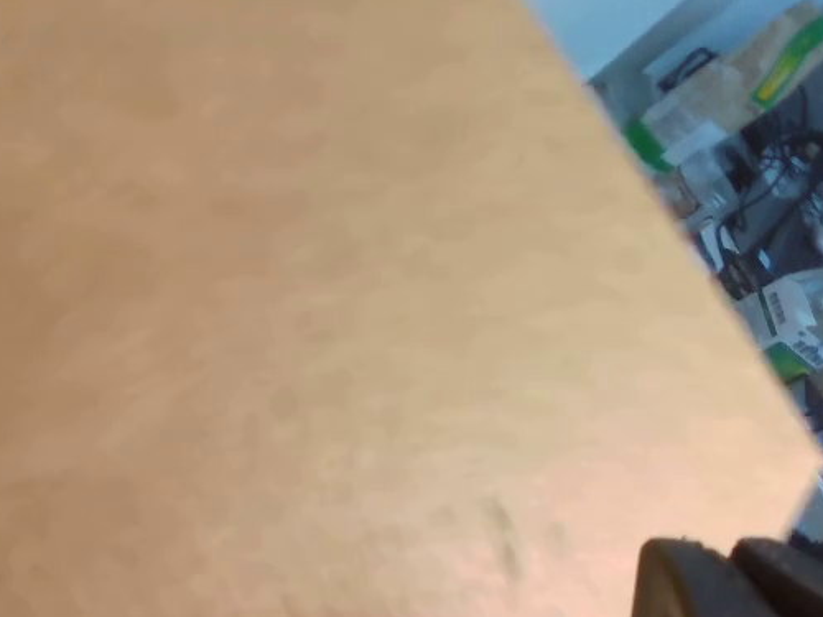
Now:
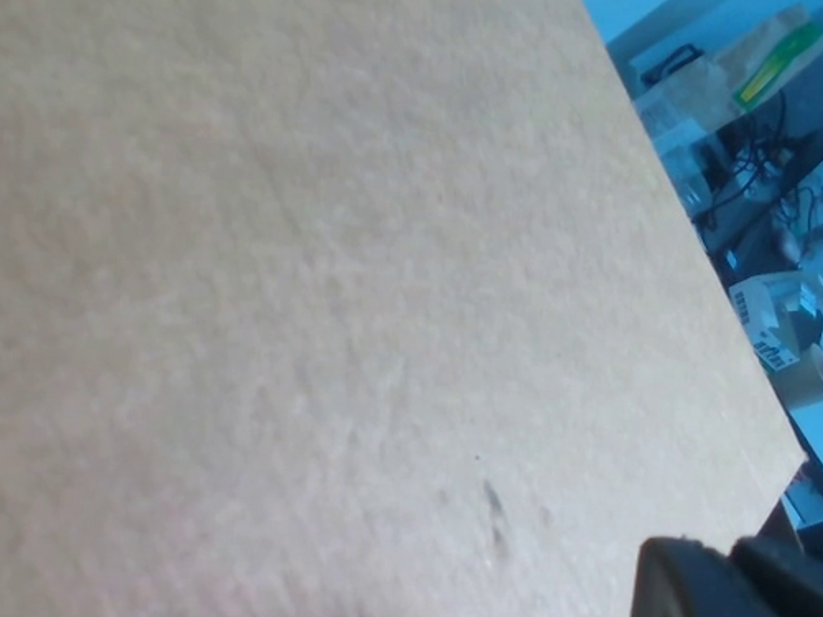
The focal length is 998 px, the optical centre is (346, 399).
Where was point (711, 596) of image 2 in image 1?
on the gripper
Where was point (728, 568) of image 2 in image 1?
on the gripper
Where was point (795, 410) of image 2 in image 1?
out of view
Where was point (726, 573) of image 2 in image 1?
on the gripper
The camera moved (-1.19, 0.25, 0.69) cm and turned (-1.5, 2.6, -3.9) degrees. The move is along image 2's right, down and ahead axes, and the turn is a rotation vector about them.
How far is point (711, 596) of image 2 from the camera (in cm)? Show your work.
Match in image 1: it moves with the camera, so can't triangulate
Estimated depth: about 9.8 cm
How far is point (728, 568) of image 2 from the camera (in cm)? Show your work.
Match in image 1: it moves with the camera, so can't triangulate
Estimated depth: about 10.6 cm
